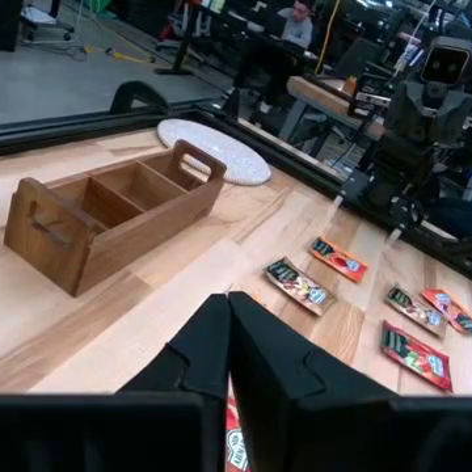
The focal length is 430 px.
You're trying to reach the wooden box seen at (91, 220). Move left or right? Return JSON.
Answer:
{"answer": "left"}
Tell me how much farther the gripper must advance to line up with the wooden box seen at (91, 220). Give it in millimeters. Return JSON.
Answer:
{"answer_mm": 186}
